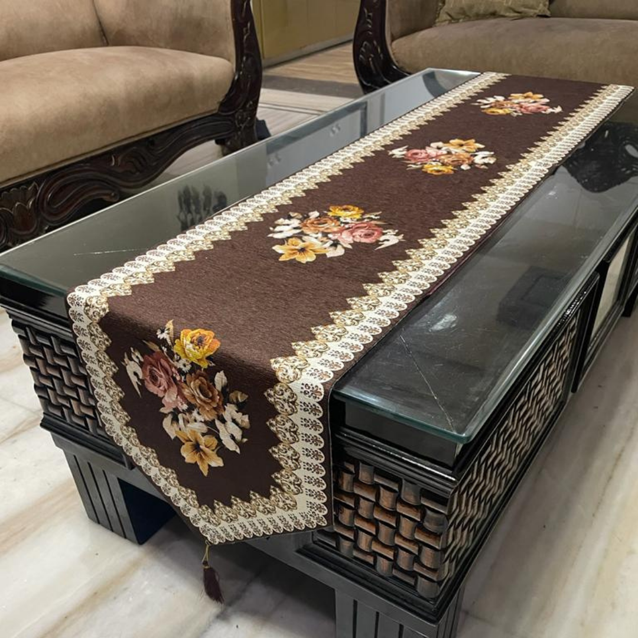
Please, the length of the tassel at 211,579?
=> 0.1 metres
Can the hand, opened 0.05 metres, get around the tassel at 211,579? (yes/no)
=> yes
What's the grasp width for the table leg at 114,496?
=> 0.1 metres
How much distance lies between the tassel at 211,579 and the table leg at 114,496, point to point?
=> 0.2 metres
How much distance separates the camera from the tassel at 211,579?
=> 1.4 metres
